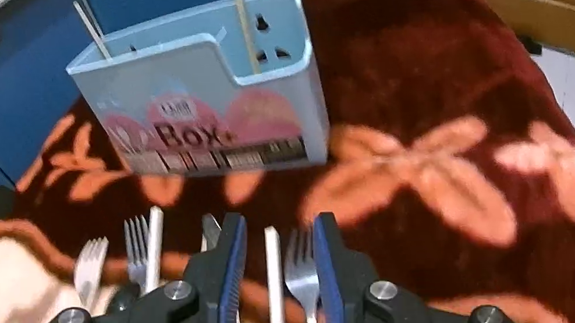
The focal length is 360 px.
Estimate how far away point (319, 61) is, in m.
0.361
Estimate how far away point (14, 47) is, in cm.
58.2
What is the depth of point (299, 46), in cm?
26.3
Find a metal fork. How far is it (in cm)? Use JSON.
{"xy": [300, 255], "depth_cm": 20.2}
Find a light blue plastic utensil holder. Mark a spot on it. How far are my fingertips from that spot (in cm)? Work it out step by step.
Where the fingertips would meet: at (279, 230), depth ≈ 12.9 cm
Light blue plastic utensil holder: at (180, 100), depth ≈ 24.0 cm
Forward = object depth - fingertip depth = 24.0 - 12.9 = 11.1 cm
Right of the fingertips ≈ -6.7 cm
Down from the fingertips ≈ -5.9 cm
Distance = √(forward² + right² + down²) = √(11.1² + (-6.7)² + (-5.9)²) = 14.2 cm
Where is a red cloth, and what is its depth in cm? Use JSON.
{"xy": [458, 174], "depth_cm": 21.3}
